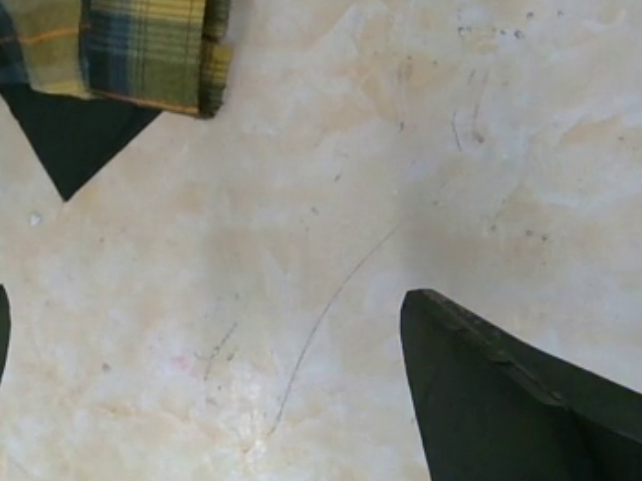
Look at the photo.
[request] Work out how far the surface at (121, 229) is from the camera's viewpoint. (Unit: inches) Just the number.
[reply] 13.8
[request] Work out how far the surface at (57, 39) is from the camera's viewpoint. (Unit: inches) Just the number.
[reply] 12.9
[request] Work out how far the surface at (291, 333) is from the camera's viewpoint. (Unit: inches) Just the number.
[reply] 12.4
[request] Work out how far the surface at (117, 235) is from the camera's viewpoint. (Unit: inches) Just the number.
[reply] 13.8
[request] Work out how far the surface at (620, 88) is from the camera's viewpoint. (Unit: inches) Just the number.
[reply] 10.4
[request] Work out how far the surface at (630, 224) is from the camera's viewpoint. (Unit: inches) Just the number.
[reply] 10.4
